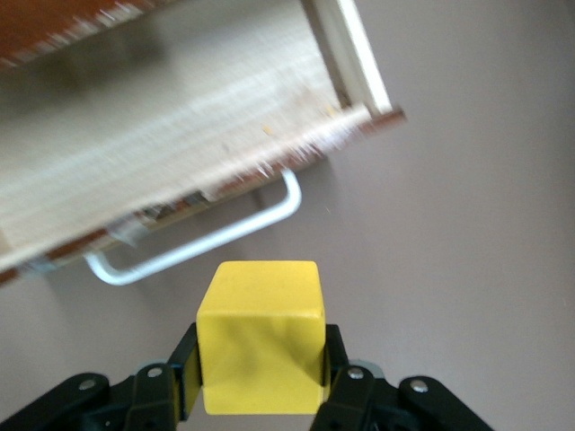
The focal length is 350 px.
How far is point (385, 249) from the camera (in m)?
0.44
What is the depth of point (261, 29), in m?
0.28
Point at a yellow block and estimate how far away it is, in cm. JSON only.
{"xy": [260, 314], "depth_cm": 13.0}
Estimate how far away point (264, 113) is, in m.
0.28
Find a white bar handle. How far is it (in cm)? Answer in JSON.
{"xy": [119, 277], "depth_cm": 31.5}
